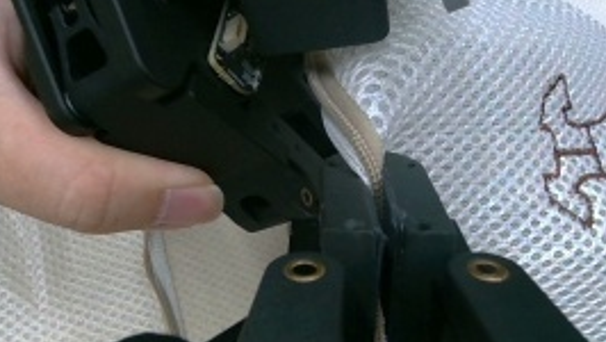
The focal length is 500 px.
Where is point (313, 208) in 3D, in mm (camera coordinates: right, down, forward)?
(3, 9, 115)

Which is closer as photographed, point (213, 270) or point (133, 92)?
point (133, 92)

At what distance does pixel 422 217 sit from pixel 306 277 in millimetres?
28

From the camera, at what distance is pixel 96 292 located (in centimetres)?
22.3

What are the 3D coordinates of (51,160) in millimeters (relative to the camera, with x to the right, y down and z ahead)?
(-40, -2, 80)

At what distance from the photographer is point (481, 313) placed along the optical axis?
7.7cm

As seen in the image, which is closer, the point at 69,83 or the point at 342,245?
the point at 69,83

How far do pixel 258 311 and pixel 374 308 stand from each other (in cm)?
2.9

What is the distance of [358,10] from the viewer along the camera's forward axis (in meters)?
0.07

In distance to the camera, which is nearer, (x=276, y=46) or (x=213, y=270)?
(x=276, y=46)

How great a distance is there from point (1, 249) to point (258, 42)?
0.647 ft

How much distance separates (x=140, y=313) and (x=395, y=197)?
0.16 meters

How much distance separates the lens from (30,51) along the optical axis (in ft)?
0.26

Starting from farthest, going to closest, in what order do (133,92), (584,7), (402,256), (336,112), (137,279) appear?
1. (584,7)
2. (137,279)
3. (336,112)
4. (402,256)
5. (133,92)

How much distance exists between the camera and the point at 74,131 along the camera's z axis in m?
0.08

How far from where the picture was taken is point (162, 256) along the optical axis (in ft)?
0.78

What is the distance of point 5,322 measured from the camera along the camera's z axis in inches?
8.34

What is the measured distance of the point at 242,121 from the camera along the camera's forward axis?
0.09 m

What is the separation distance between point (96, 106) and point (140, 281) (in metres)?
0.17

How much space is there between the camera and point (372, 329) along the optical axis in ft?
0.32

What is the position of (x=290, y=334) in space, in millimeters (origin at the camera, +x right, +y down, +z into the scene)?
(-2, 24, 74)

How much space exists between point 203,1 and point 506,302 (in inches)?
2.76

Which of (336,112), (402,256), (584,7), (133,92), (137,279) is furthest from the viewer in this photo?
(584,7)
